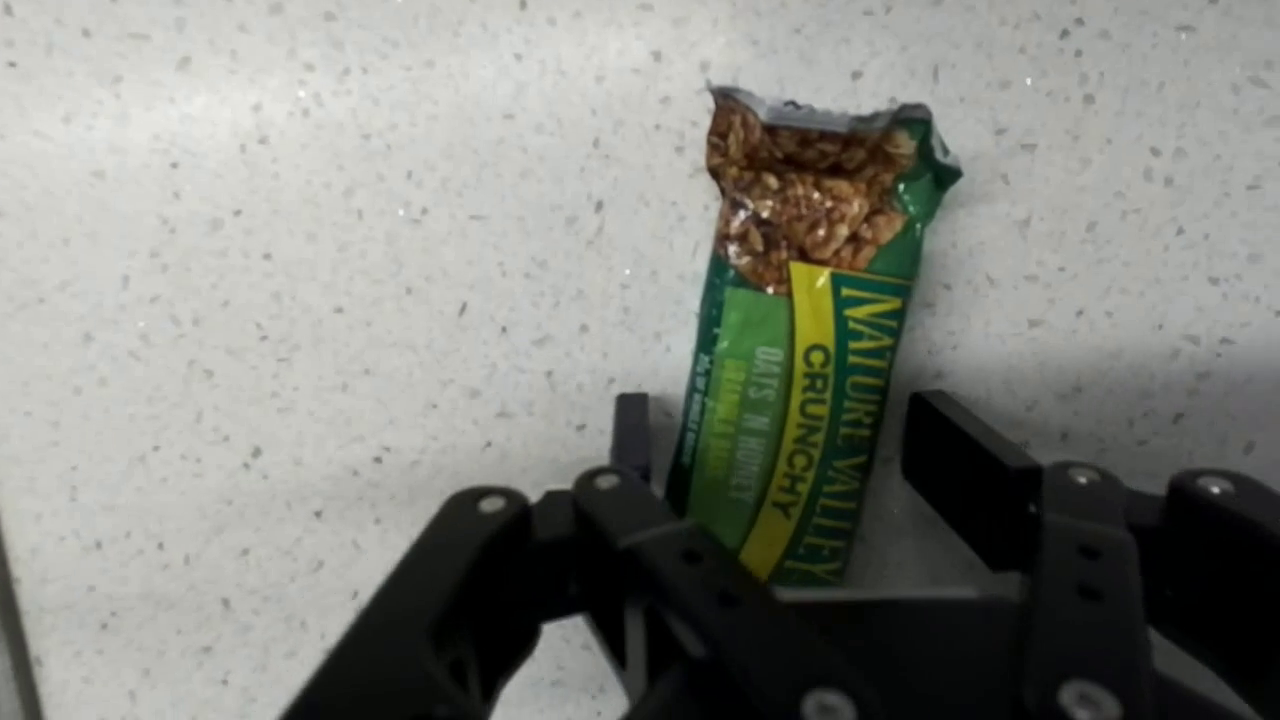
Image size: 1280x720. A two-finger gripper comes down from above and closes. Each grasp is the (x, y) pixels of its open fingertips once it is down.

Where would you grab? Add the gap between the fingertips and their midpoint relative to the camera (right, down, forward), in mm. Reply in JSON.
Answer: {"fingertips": [[645, 320], [931, 362]], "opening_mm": 62, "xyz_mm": [31, -2, 160]}

